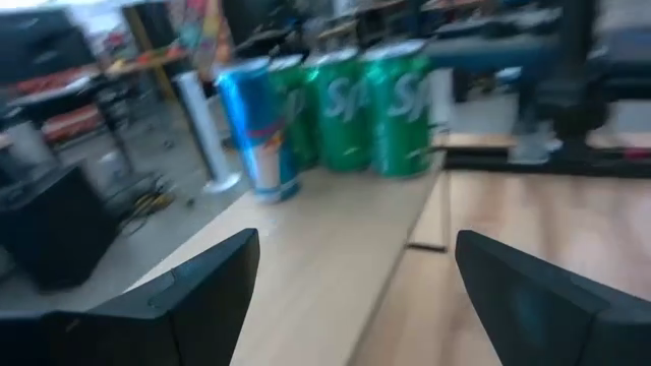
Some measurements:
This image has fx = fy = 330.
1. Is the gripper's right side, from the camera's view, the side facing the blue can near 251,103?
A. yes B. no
B
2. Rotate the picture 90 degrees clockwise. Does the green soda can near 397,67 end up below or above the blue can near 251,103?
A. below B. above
A
